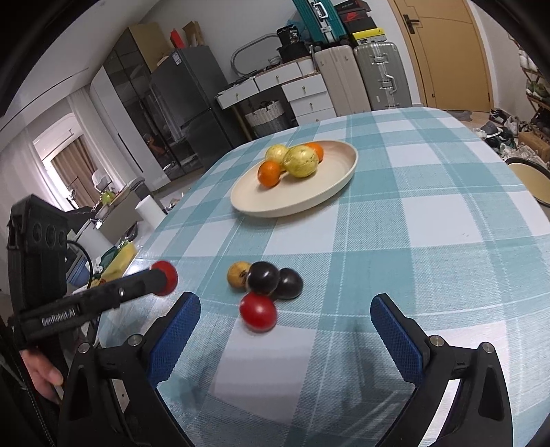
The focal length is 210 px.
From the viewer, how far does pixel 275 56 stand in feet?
4.449

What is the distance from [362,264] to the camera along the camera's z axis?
17.1 centimetres

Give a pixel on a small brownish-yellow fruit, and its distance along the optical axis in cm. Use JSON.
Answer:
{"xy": [237, 273], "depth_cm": 18.6}

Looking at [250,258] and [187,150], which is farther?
[187,150]

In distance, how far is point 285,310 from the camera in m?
0.169

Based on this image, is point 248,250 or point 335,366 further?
point 248,250

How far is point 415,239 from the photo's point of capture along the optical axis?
0.164 metres

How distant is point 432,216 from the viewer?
171mm

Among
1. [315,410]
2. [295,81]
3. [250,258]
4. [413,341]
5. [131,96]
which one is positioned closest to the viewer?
[413,341]

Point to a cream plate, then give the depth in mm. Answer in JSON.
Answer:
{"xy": [261, 203], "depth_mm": 301}

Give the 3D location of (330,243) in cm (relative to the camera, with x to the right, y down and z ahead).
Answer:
(4.4, 0.6, 20.2)

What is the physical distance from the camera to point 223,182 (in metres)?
0.453

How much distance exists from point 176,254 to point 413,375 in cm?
33.8

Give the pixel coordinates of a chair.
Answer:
[529, 179]

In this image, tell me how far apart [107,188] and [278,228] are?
3664 millimetres

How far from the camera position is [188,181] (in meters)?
2.310

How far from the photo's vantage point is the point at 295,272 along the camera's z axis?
0.548 feet

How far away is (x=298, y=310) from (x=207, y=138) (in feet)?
7.020

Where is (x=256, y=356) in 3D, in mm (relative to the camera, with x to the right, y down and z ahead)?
(-22, 93, 147)

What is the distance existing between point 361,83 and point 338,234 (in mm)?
1582
